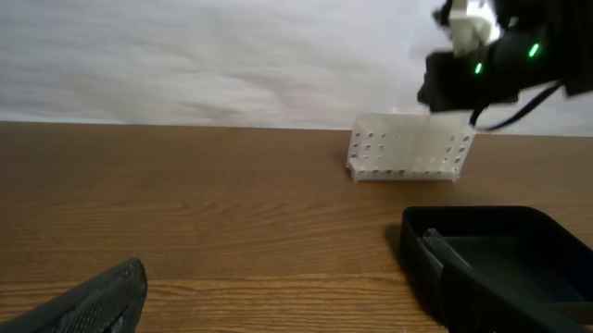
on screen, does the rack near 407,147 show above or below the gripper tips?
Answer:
Above
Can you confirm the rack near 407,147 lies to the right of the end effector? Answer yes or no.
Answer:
Yes
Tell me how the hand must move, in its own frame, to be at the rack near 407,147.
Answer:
15.6 cm right, 10.4 cm down, 36.4 cm forward
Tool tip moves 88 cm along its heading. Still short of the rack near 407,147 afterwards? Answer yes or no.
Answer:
No
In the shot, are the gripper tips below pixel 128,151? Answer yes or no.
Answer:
Yes
